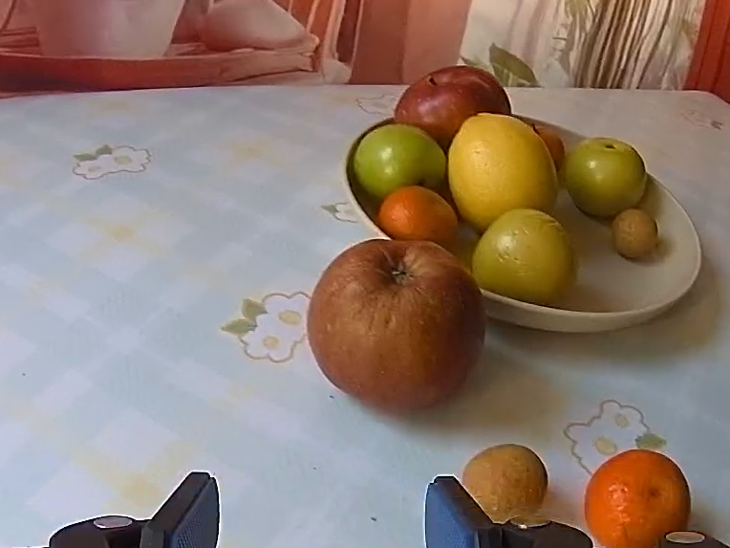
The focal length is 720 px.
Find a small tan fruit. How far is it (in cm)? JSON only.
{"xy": [503, 478], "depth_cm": 22.4}
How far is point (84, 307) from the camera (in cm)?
29.8
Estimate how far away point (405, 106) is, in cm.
37.6
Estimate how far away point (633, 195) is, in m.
0.369
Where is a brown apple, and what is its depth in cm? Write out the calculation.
Position in the image: (397, 315)
Opposite edges: (306, 321), (484, 331)
Span in pixels = √((484 − 306)² + (331 − 321)²) = 178 px
Actual span ≈ 6.4 cm
Depth = focal length × actual span ÷ span in pixels = 720 × 6.4 ÷ 178 = 25.9 cm
